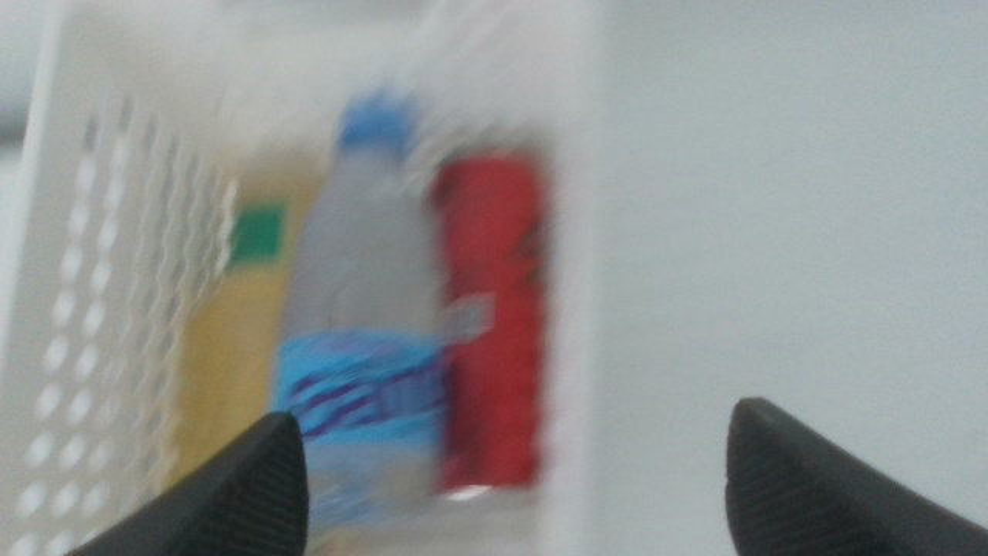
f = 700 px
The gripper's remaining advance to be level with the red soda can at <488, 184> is 0.192 meters.
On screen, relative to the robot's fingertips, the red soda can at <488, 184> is higher.
